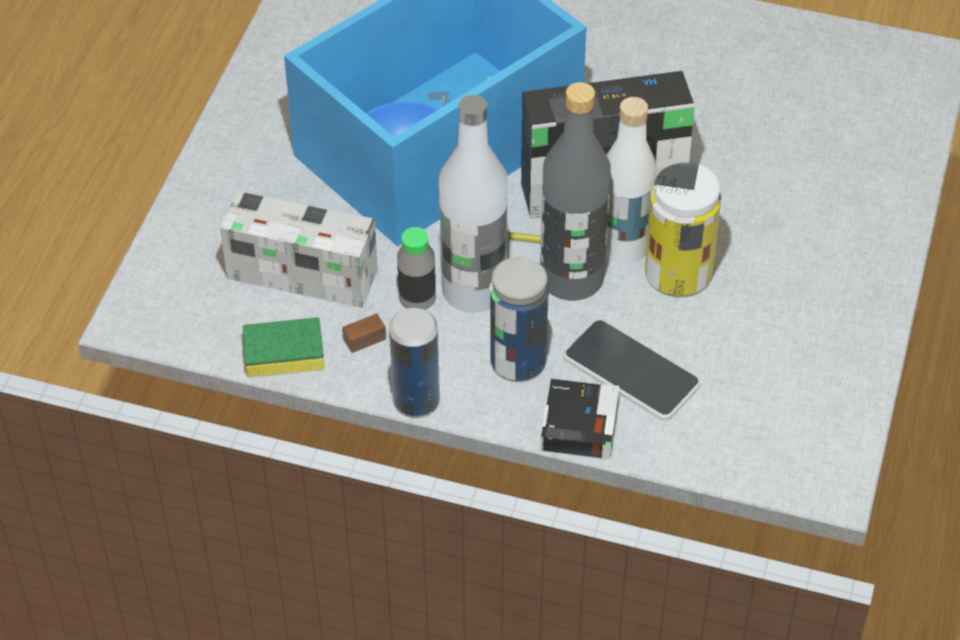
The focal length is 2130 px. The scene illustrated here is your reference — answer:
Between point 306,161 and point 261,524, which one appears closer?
point 261,524

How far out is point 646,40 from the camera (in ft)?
9.065

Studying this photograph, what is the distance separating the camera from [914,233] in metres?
2.548

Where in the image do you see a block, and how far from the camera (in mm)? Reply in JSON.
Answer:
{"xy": [364, 333], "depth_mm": 2421}

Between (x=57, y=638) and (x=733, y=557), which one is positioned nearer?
(x=733, y=557)

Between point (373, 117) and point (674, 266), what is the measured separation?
440 mm

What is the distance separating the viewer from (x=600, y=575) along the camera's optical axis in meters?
1.853

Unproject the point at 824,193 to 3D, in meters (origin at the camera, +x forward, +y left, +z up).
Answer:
(2.590, -0.419, 0.154)

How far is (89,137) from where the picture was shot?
12.176 ft

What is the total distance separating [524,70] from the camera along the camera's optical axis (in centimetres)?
249.6

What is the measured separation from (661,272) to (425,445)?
0.913m

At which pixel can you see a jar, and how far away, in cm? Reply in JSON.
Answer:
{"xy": [682, 229], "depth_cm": 239.2}

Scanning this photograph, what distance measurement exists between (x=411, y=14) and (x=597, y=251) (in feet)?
1.331

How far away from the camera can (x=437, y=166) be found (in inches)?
98.10

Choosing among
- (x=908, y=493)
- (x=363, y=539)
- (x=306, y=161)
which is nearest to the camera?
(x=363, y=539)

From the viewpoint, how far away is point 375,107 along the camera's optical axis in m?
2.669

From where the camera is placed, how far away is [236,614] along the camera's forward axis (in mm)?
2098

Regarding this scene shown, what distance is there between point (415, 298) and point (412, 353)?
7.17 inches

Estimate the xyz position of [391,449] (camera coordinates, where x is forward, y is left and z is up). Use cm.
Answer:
(328.3, 13.6, -19.9)
